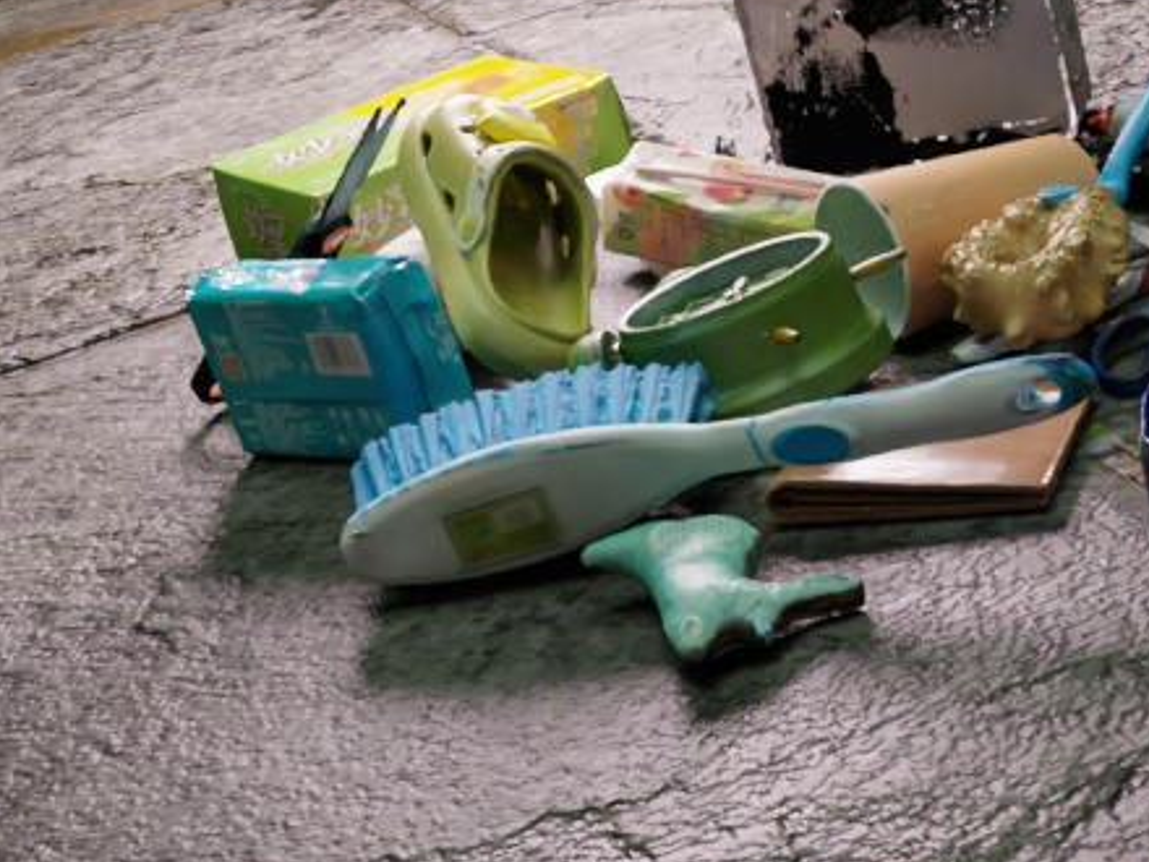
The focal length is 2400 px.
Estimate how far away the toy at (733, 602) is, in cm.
86.9
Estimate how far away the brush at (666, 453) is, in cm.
92.9
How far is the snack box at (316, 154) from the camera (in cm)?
144.2
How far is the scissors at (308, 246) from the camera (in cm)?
116.4
